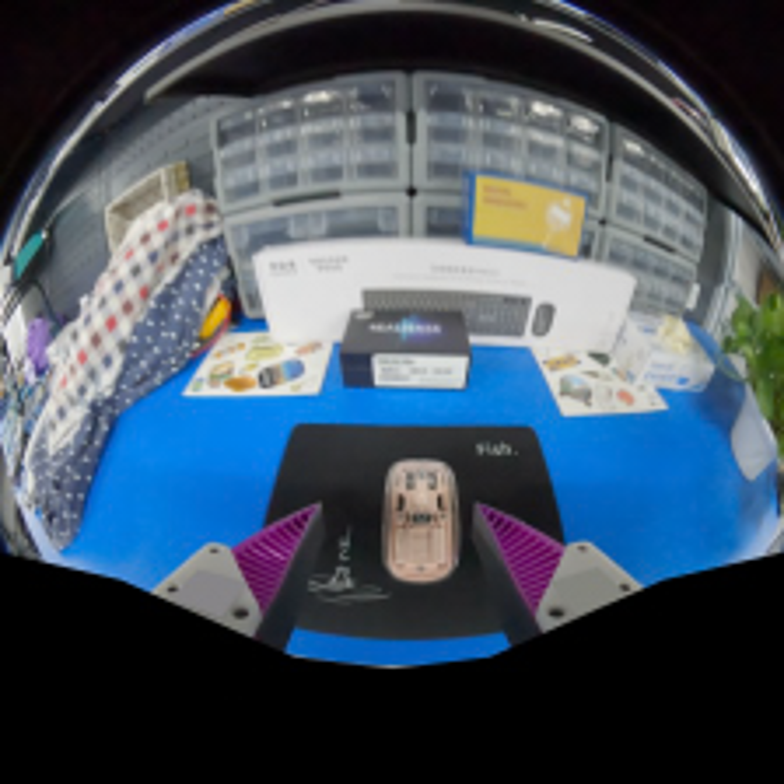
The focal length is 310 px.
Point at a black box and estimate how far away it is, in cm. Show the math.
Position in the image: (404, 348)
Edge pixels: (341, 350), (467, 350)
Size in pixels = 467 − 341 = 126 px
Actual size ≈ 14.0 cm
Distance = focal length × actual size / size in pixels = 310 × 14.0 / 126 = 34.4 cm
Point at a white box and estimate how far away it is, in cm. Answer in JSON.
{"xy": [505, 299], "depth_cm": 37.1}
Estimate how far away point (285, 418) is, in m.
0.332
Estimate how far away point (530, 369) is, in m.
0.383
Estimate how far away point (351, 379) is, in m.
0.357
